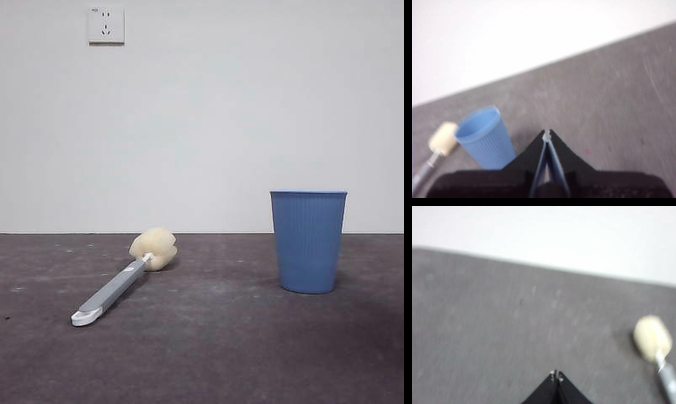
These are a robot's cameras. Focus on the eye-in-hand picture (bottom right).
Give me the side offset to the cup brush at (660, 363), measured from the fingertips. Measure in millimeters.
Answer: It's 170 mm to the right.
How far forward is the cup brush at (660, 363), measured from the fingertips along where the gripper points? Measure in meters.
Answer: Close to 0.235 m.
